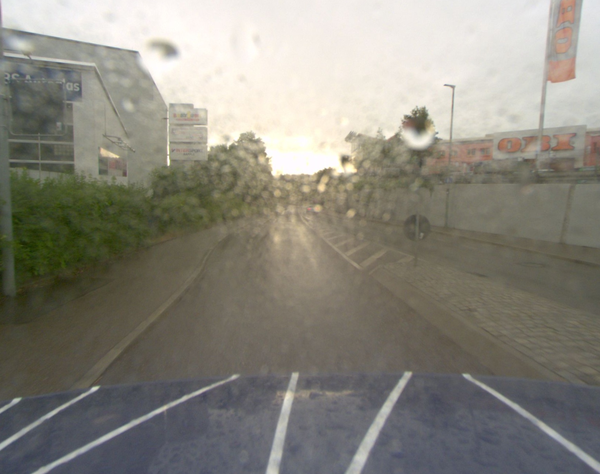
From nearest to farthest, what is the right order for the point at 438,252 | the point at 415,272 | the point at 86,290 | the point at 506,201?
the point at 86,290, the point at 415,272, the point at 438,252, the point at 506,201

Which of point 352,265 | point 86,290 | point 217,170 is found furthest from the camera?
point 217,170

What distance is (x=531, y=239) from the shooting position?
532 inches

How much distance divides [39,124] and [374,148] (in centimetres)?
3558

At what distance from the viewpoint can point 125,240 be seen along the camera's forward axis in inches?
365

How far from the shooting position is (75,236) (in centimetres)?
698

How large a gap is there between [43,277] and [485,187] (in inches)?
690

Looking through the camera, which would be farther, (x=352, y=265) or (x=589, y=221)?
(x=589, y=221)

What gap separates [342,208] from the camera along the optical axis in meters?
54.5

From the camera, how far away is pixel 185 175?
2191 cm

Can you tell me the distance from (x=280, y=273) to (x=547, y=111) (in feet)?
43.4

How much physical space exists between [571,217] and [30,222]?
1551 centimetres

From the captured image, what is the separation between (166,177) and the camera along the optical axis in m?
21.3

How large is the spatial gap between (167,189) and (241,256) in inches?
498

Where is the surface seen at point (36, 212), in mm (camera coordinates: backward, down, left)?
(-5905, -447, 4722)

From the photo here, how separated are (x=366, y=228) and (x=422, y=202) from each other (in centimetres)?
496

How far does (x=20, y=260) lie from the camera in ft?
17.9

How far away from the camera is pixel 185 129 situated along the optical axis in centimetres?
2621

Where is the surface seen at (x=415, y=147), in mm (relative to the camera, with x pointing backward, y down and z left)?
(-25375, -6946, -8919)

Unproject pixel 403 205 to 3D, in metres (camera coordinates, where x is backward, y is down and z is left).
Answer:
(-26.00, -2.52, -8.08)

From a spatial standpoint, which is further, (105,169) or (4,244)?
(105,169)

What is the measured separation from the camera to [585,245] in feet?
36.9

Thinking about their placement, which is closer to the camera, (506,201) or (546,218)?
(546,218)
